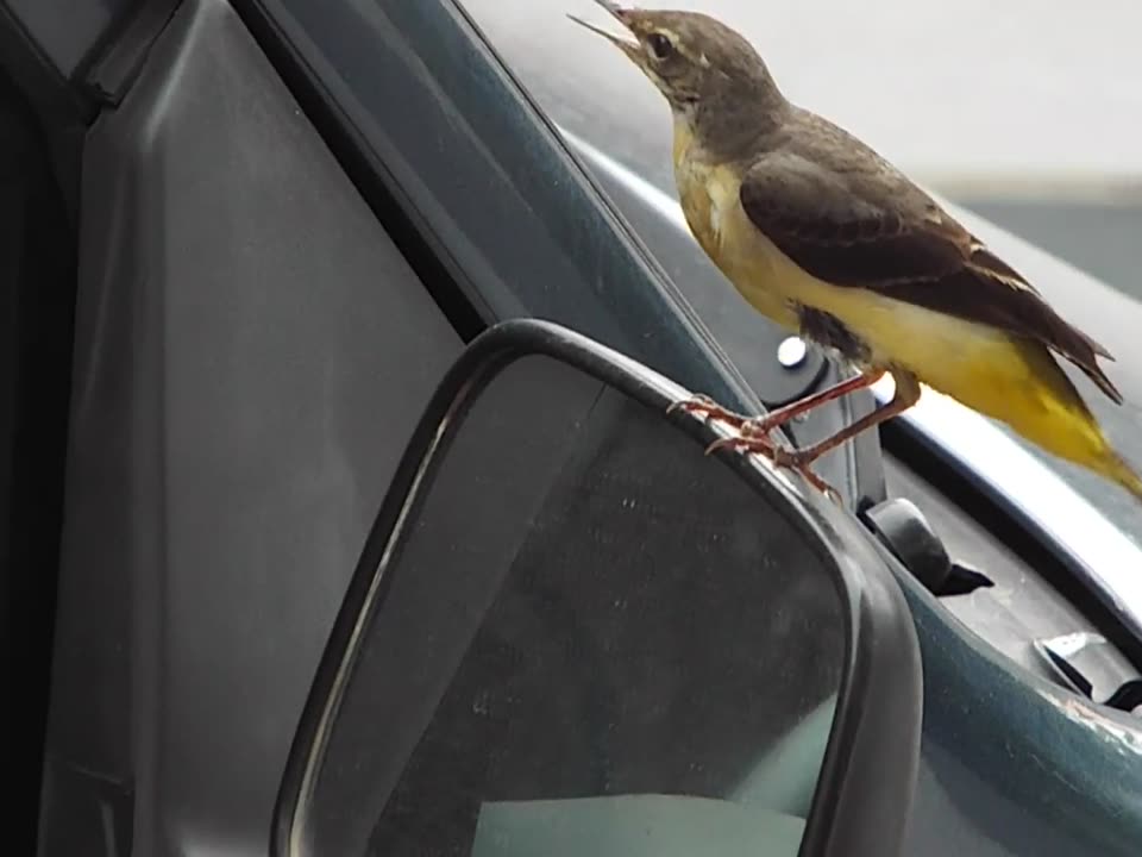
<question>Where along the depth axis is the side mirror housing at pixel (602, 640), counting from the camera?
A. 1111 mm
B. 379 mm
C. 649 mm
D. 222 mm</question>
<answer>C</answer>
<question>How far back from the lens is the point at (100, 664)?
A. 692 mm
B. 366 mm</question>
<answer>A</answer>
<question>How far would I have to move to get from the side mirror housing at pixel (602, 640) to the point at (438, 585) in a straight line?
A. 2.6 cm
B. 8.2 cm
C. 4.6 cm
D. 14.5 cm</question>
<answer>C</answer>
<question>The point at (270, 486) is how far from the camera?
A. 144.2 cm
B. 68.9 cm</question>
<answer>B</answer>
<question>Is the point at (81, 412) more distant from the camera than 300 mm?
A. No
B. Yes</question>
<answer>B</answer>
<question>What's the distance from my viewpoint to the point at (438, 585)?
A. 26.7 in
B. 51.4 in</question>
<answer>A</answer>
